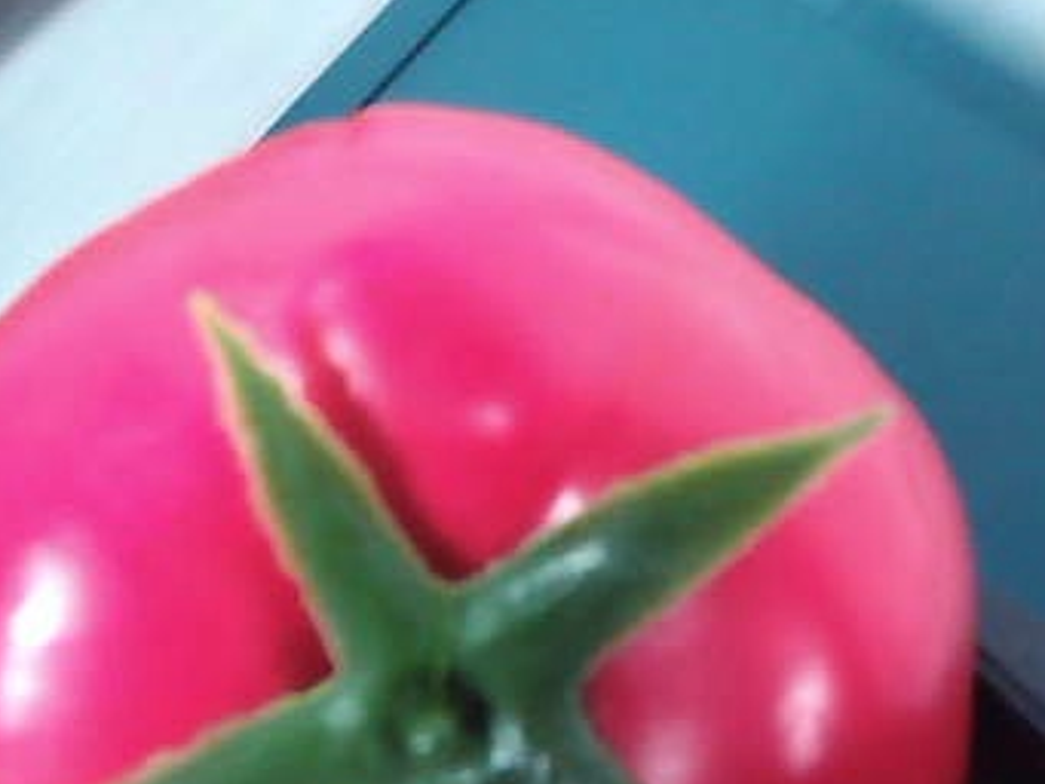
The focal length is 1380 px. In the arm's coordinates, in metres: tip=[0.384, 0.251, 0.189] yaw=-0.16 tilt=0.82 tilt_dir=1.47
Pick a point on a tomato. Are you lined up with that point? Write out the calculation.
Tomato: pixel (399, 537)
Where the gripper would land if lowered straight down: (403, 557)
Offset right in the image ≈ 0.002 m
Offset up in the image ≈ -0.009 m
Image right, in the arm's axes = (cos(yaw), sin(yaw)) = (cos(-0.16), sin(-0.16)) = (0.987, -0.159)
Image up, in the arm's axes = (-sin(yaw), cos(yaw)) = (0.159, 0.987)
Move = offset right · image right + offset up · image up = 0.002 · (0.987, -0.159) + (-0.009) · (0.159, 0.987) = (0.001, -0.009) m
Goal = tip + move = (0.384, 0.251) + (0.001, -0.009) = (0.385, 0.242) m
Distance to move = √(0.001² + (-0.009)²) = 0.009 m
Lined up (within 0.02 m)? 0.009 < 0.02, so yes
